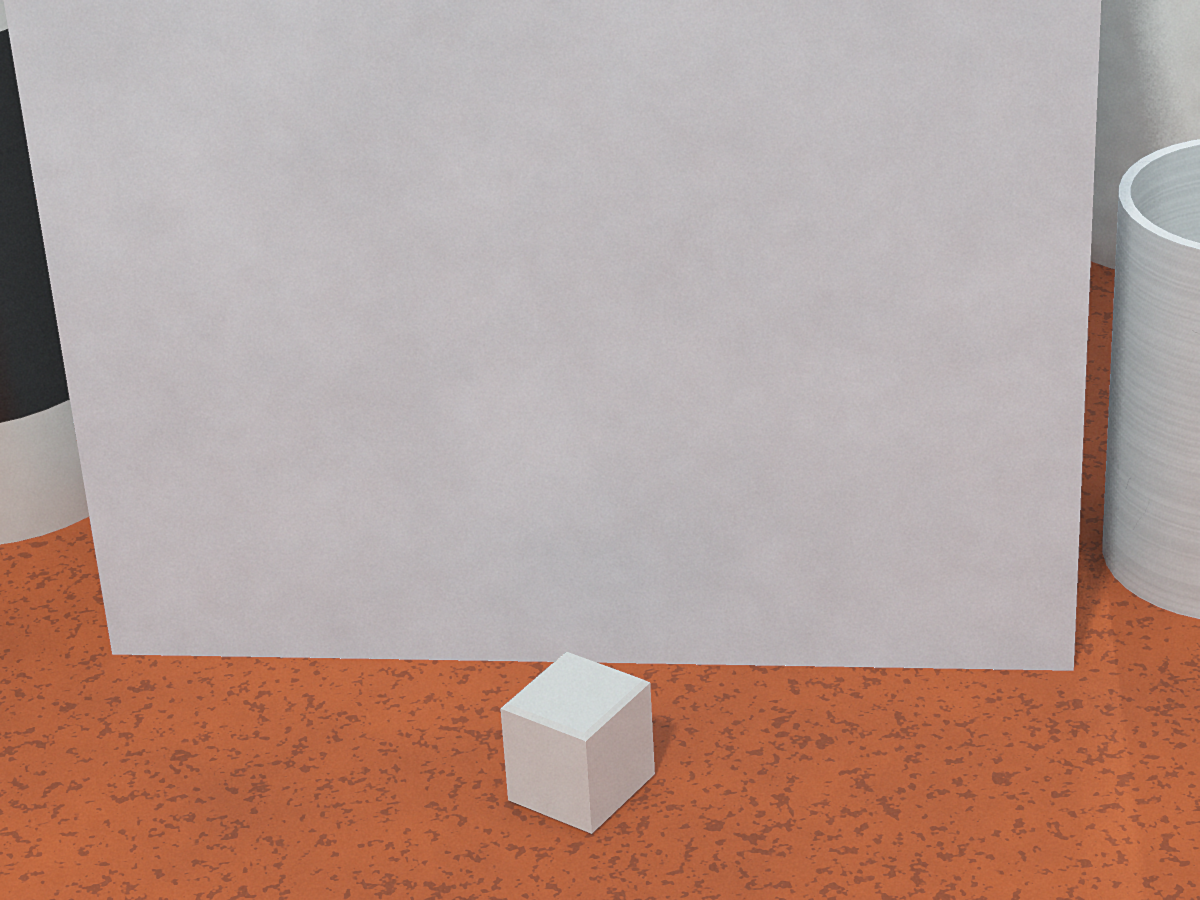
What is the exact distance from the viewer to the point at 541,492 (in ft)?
2.529

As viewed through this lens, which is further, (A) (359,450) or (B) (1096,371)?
(B) (1096,371)

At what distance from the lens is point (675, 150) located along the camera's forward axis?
71.5 cm

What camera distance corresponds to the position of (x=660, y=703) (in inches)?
30.74

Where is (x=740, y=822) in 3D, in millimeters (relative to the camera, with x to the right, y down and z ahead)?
(35, 92, 737)

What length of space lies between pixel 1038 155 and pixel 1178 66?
0.237 meters

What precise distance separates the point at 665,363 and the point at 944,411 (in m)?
0.071

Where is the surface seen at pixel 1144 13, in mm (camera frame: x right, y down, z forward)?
(169, -135, 921)

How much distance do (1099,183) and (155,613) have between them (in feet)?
1.140

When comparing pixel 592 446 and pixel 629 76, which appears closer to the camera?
pixel 629 76

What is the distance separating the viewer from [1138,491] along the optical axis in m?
0.796

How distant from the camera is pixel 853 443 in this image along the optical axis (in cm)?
75.4

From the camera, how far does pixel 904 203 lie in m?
0.717

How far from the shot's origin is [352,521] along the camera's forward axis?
0.781 meters

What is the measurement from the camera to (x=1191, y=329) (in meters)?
0.758

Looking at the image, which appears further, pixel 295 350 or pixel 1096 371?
pixel 1096 371

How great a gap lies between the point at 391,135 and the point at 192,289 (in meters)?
0.069

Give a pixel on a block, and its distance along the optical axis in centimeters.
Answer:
[578,741], 72.1 centimeters
